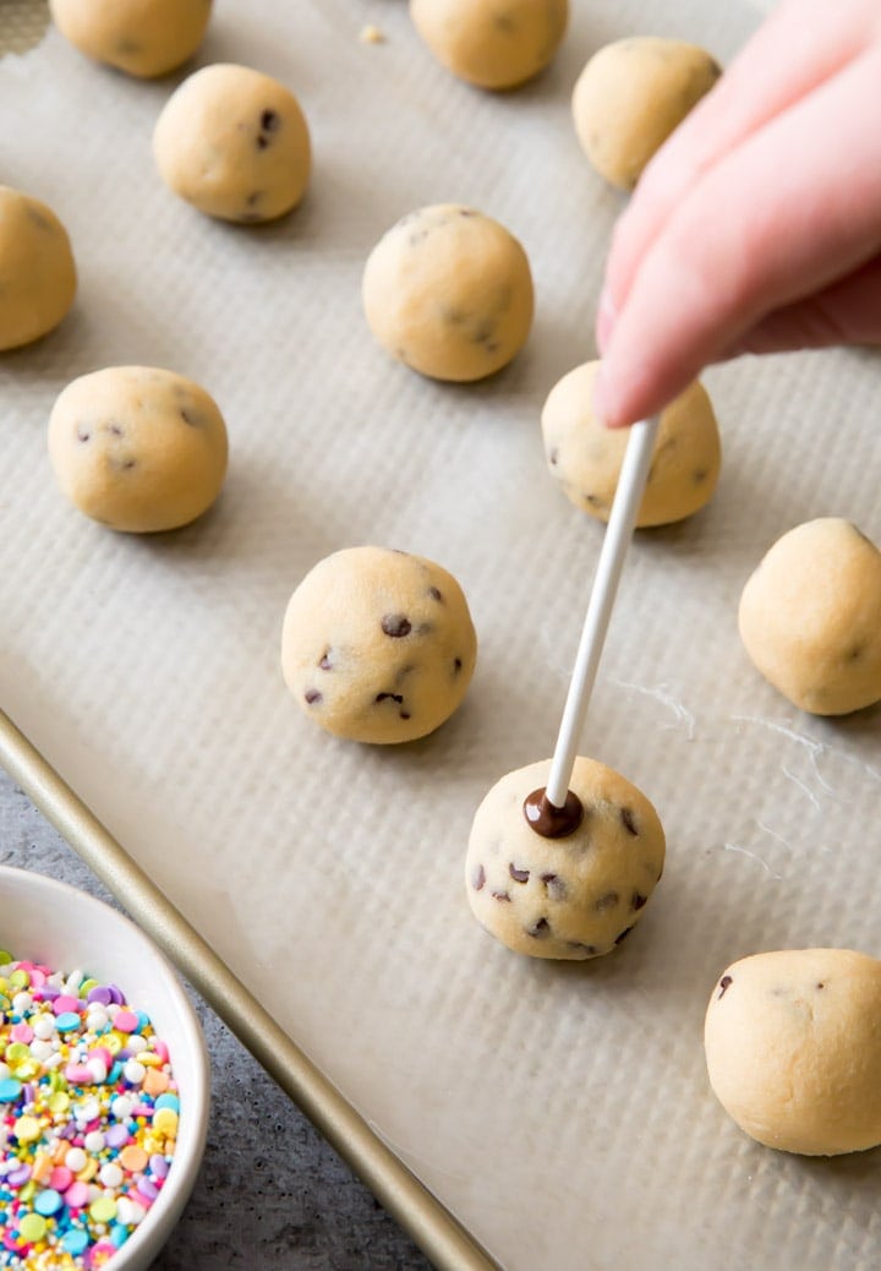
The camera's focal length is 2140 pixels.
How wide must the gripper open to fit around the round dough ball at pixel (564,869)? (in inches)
roughly 1.4in
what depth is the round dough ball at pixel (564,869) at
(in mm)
Roughly 377mm from the viewpoint.
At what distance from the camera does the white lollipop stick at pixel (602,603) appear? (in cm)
32.2cm or so.
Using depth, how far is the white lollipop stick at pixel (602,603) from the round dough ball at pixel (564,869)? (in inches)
That's roughly 2.8in.
